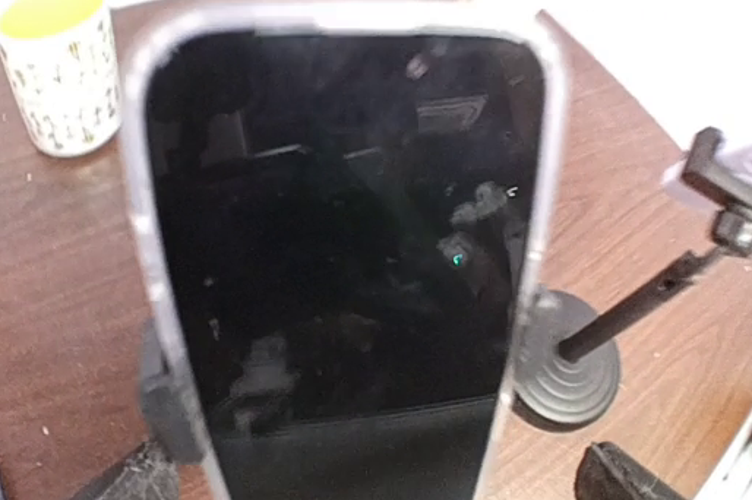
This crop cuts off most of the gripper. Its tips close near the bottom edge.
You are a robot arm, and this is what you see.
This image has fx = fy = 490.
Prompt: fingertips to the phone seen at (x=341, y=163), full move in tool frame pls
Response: 6 millimetres left, 63 millimetres up and 12 millimetres forward

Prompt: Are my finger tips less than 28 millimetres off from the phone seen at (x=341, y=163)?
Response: no

